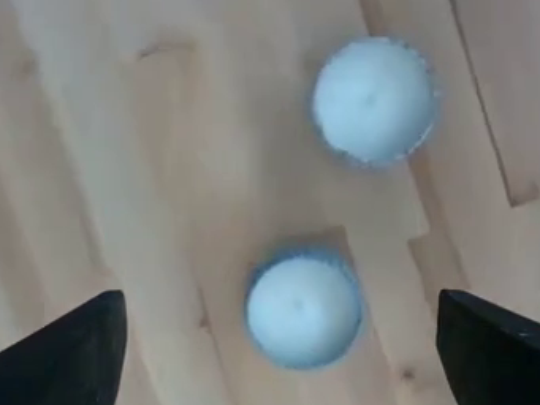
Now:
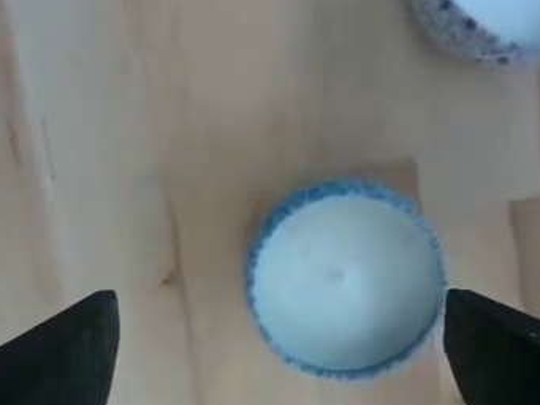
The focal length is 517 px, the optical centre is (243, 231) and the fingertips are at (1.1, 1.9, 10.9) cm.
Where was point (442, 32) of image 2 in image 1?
[334, 155]
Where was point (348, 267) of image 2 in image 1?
[305, 298]
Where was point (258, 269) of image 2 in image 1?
[251, 307]
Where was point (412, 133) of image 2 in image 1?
[336, 211]
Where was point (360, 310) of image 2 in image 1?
[317, 325]
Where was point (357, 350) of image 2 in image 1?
[319, 351]
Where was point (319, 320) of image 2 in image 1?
[293, 335]
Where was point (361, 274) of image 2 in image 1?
[314, 302]
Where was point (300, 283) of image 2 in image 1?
[278, 314]
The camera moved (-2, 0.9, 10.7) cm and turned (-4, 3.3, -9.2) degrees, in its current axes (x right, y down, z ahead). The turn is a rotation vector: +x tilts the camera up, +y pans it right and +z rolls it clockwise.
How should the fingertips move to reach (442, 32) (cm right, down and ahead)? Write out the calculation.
Match in image 1: (334, 155)
Lens distortion: small
Corrected for the turn = (334, 155) rotated by (4, -3.3, 9.2) degrees = (318, 132)
Disparity in x = 318 − 442 = -124 px
Pixels from centre = 318 − 243 = 75 px
Depth = (focal length × move right − pixels from centre × move ahead) / disparity = (517 × (-2) − 75 × 10.7) / (-124) = (-1034 − 802.5) / (-124) = -1836.5 / (-124) = 14.8 cm
Right of the camera = (x − centre x) × depth / focal length = (442 − 243) × 14.8 / 517 = 5.7 cm
Down from the camera = (y − centre y) × depth / focal length = (32 − 231) × 14.8 / 517 = -5.7 cm
From the fingertips = (right, down, depth) − fingertips = (5.7, -5.7, 14.8) − (1.1, 1.9, 10.9) = (4.6, -7.6, 3.9) cm
Between the fingers? no
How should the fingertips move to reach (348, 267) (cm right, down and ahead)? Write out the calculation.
Match in image 1: (305, 298)
Lens distortion: small
Corrected for the turn = (305, 298) rotated by (4, -3.3, 9.2) degrees = (266, 268)
Disparity in x = 266 − 348 = -82 px
Pixels from centre = 266 − 243 = 23 px
Depth = (focal length × move right − pixels from centre × move ahead) / disparity = (517 × (-2) − 23 × 10.7) / (-82) = (-1034 − 246.1) / (-82) = -1280.1 / (-82) = 15.6 cm
Right of the camera = (x − centre x) × depth / focal length = (348 − 243) × 15.6 / 517 = 3.2 cm
Down from the camera = (y − centre y) × depth / focal length = (267 − 231) × 15.6 / 517 = 1.1 cm
From the fingertips = (right, down, depth) − fingertips = (3.2, 1.1, 15.6) − (1.1, 1.9, 10.9) = (2.1, -0.8, 4.7) cm
Between the fingers? no
